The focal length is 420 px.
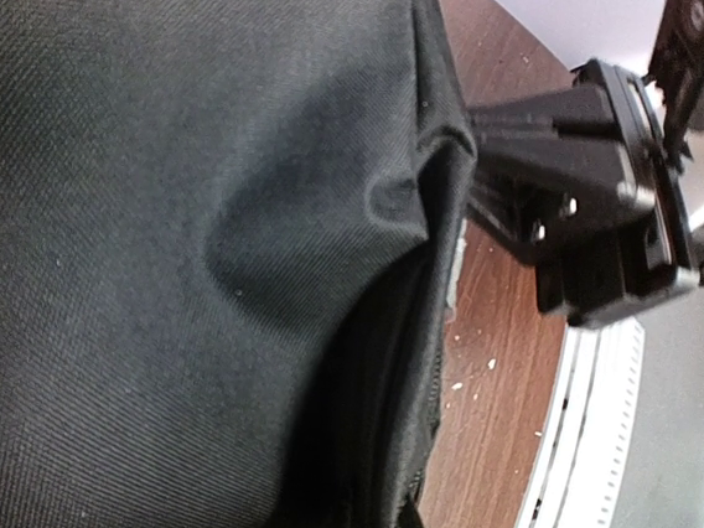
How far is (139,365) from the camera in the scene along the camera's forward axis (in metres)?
0.063

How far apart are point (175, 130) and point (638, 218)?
137mm

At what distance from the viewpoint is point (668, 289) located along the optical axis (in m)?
0.106

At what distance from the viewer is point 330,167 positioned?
0.082 metres

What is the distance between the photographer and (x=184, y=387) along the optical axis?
0.230 feet

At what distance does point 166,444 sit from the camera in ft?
0.218

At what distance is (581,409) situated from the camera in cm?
28.3

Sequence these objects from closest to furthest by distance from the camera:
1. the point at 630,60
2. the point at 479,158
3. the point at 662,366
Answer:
1. the point at 479,158
2. the point at 662,366
3. the point at 630,60

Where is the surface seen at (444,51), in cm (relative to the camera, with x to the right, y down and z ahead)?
(2.3, -5.4, 9.5)

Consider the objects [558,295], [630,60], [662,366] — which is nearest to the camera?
[558,295]

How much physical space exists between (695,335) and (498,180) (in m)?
0.507

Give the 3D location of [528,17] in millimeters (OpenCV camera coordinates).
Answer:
(216, -310, 428)

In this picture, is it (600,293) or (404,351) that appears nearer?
(404,351)

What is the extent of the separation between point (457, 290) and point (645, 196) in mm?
152

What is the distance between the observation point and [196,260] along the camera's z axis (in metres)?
0.072

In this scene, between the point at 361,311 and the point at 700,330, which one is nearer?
the point at 361,311

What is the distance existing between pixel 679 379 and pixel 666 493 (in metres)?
0.137

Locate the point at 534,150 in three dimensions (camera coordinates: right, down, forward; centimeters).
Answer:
(5.7, -3.6, 12.0)

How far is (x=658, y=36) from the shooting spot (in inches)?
3.62

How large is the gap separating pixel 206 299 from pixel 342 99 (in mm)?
49

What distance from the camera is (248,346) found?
0.080 metres

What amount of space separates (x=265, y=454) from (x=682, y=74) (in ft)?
0.472

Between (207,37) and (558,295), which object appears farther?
(558,295)
